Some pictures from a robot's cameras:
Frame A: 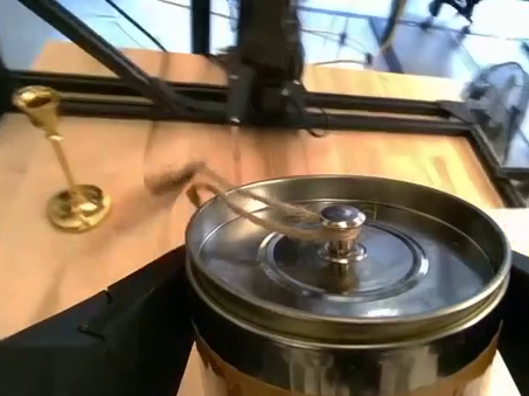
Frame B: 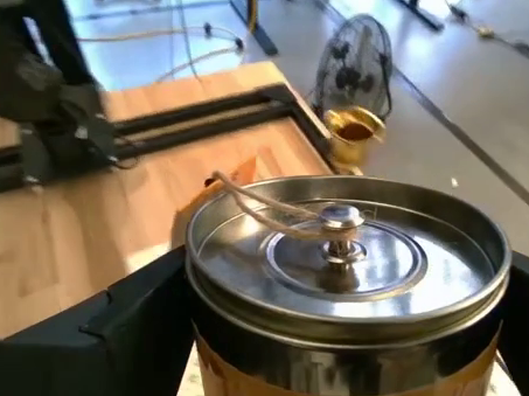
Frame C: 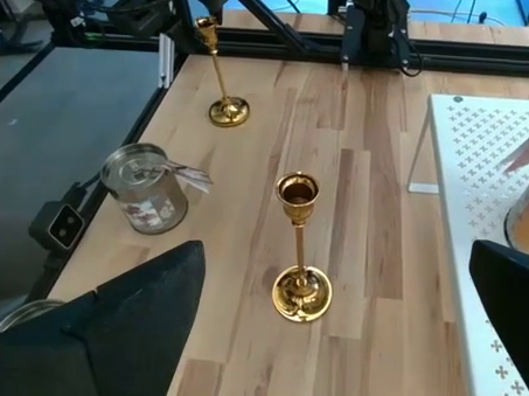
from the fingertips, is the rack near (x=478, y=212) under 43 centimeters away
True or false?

True

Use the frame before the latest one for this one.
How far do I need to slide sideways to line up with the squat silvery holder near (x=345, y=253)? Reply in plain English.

Maybe 0.2 centimeters to the left.

